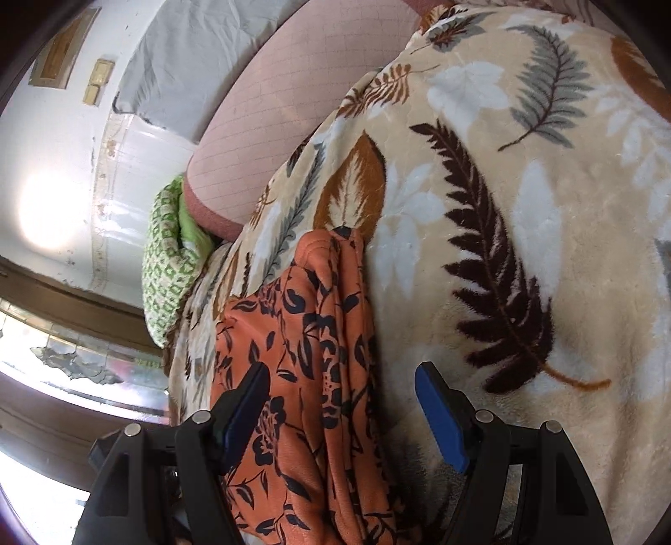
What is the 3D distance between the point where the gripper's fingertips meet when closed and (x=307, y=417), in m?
0.044

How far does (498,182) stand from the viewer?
0.122 metres

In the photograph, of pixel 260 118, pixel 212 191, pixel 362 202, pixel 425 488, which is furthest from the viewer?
pixel 212 191

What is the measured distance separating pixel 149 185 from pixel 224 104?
52.7cm

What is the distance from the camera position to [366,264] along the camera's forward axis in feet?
0.713

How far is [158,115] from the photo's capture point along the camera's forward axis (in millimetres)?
430

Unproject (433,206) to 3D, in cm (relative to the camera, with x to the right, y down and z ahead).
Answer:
(6.9, -6.5, 17.4)

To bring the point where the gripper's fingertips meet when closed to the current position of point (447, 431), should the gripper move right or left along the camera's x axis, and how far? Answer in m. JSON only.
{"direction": "right", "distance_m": 0.036}

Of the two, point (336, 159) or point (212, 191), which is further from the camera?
point (212, 191)

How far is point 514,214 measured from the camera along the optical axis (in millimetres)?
110

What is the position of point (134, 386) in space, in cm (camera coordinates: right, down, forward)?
(-100.4, 44.7, 90.8)

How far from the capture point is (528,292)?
0.342 ft

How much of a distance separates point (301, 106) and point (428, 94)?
0.308 m

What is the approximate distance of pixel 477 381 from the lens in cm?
11.1

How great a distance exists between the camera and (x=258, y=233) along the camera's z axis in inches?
17.45

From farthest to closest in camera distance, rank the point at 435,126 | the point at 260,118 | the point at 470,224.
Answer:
1. the point at 260,118
2. the point at 435,126
3. the point at 470,224

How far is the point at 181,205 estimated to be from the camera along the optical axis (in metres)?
0.651

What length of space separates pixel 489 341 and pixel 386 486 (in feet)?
0.313

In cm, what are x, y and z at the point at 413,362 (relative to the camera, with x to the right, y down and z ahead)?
(4.4, 4.0, 14.8)

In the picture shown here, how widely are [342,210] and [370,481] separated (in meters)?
0.243

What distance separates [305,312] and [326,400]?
0.198ft

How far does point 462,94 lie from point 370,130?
0.427 feet

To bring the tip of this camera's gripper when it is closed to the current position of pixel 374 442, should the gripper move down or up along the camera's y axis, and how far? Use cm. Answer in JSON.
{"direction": "down", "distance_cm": 4.5}

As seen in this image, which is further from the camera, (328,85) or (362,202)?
(328,85)

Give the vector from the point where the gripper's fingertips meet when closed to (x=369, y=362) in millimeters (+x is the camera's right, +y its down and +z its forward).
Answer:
(17, 4, 23)

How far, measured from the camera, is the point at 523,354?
9.9 centimetres

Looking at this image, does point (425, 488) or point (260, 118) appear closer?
point (425, 488)
